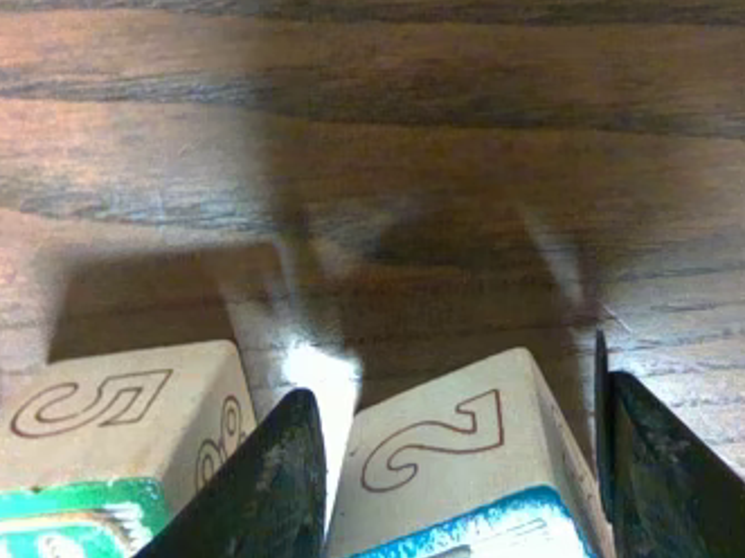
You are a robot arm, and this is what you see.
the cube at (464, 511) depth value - 8 centimeters
